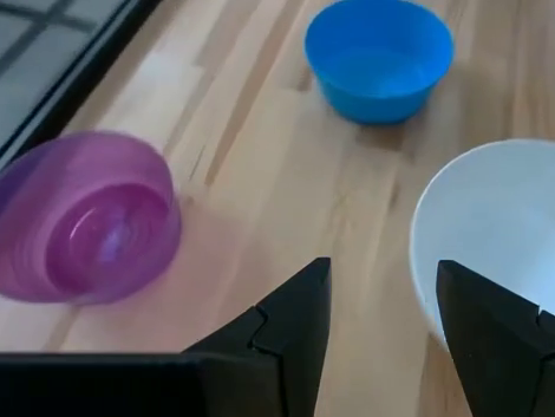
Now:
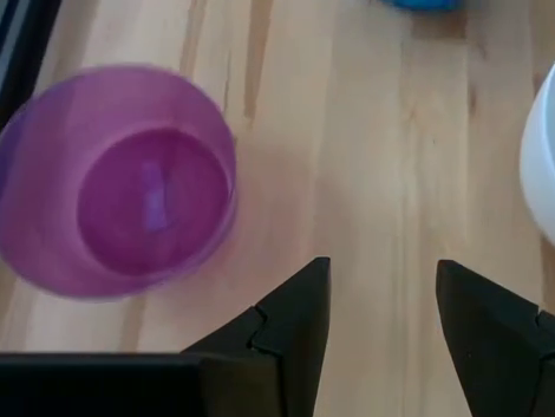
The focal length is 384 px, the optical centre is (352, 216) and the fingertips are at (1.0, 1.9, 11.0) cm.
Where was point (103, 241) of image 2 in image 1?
[60, 263]
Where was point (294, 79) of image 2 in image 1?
[252, 162]
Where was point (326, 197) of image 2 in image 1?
[252, 257]
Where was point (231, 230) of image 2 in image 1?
[166, 269]
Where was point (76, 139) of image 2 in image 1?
[71, 180]
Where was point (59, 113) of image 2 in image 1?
[65, 159]
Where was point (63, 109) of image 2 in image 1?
[68, 156]
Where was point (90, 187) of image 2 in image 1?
[68, 218]
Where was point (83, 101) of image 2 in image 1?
[82, 152]
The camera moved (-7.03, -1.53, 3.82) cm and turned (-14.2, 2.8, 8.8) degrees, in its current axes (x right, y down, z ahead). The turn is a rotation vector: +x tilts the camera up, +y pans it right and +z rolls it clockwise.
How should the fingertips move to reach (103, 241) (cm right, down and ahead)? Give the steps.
Match in image 1: (60, 263)
Lens distortion: small
With the camera's turn undone = (60, 263) rotated by (14.2, -2.8, -8.8) degrees = (37, 215)
Parallax in x = 37 - 103 = -66 px
Pixels from centre = 37 - 352 = -315 px
Depth = (focal length × move right - pixels from centre × move ahead) / parallax = (384 × (-7.03) - (-315) × 3.82) / (-66) = (-2699.52 - (-1203.3)) / (-66) = -1496.22 / (-66) = 22.7 cm
Right of the camera ≈ -14.9 cm
Down from the camera ≈ 1.5 cm
Offset = (right, down, depth) - fingertips = (-14.9, 1.5, 22.7) - (1.0, 1.9, 11.0) = (-15.9, -0.4, 11.7) cm
Between the fingers? no
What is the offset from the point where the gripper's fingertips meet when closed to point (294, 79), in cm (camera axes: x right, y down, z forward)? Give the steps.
Match in image 1: (252, 162)
Lens distortion: small
With the camera's turn undone = (252, 162) rotated by (14.2, -2.8, -8.8) degrees = (209, 77)
Parallax in x = 209 - 294 = -85 px
Pixels from centre = 209 - 352 = -143 px
Depth = (focal length × move right - pixels from centre × move ahead) / parallax = (384 × (-7.03) - (-143) × 3.82) / (-85) = (-2699.52 - (-546.26)) / (-85) = -2153.26 / (-85) = 25.3 cm
Right of the camera = (x - centre x) × depth / focal length = (294 - 352) × 25.3 / 384 = -3.8 cm
Down from the camera = (y - centre y) × depth / focal length = (79 - 216) × 25.3 / 384 = -9.0 cm
Offset = (right, down, depth) - fingertips = (-3.8, -9.0, 25.3) - (1.0, 1.9, 11.0) = (-4.8, -10.9, 14.3) cm
Between the fingers? no
